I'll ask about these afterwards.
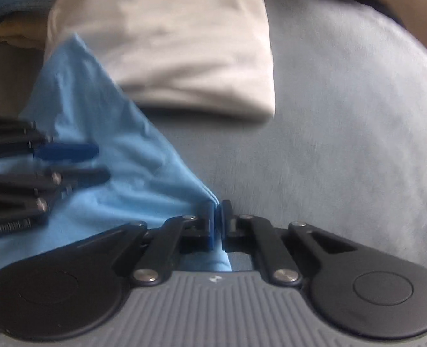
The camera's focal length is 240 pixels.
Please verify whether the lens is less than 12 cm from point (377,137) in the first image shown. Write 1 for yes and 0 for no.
0
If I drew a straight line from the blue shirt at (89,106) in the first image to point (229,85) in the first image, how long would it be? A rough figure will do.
About 12 cm.
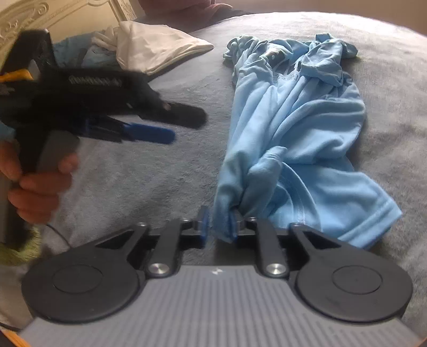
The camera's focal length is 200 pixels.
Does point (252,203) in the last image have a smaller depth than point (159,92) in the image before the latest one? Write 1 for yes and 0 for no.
1
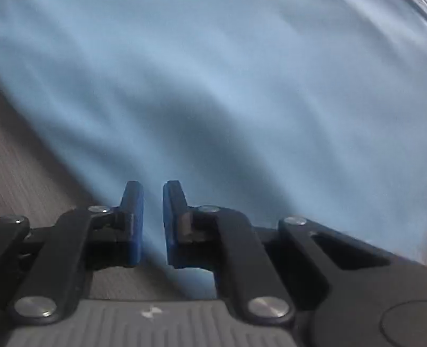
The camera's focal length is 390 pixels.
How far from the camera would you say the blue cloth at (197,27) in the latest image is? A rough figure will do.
About 23 cm.
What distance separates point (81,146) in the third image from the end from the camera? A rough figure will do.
About 16 cm.
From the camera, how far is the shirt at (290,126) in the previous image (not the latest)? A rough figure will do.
About 18 cm.
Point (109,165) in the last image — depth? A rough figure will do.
About 19 cm.
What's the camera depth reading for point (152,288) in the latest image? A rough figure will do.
About 16 cm.
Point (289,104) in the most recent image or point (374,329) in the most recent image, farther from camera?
Point (289,104) in the most recent image.
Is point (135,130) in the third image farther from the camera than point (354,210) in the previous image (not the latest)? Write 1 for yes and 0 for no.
1
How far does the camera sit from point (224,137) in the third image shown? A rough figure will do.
About 21 cm.
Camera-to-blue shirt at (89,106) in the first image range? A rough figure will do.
About 18 cm.
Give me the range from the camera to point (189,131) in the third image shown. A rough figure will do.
About 20 cm.
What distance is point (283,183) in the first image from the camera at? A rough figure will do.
About 18 cm.
